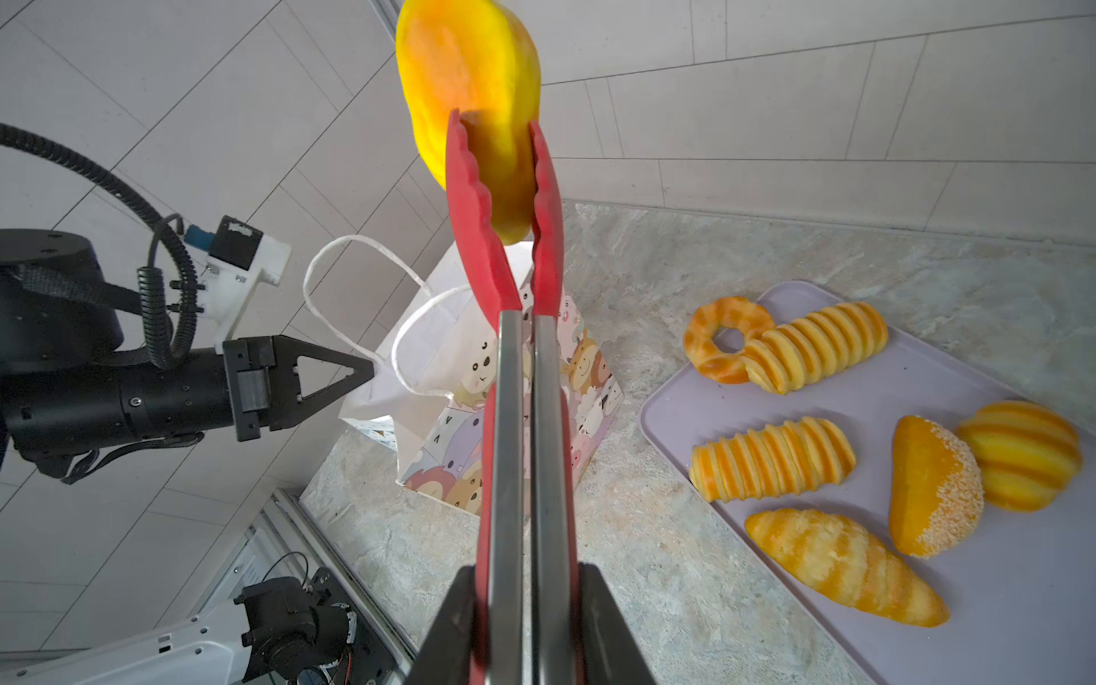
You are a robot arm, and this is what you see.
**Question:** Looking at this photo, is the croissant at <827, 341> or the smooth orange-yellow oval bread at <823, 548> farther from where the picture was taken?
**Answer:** the croissant

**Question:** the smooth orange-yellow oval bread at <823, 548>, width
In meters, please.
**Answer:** 0.062 m

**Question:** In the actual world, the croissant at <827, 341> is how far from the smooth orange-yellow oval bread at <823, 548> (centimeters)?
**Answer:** 19.1 cm

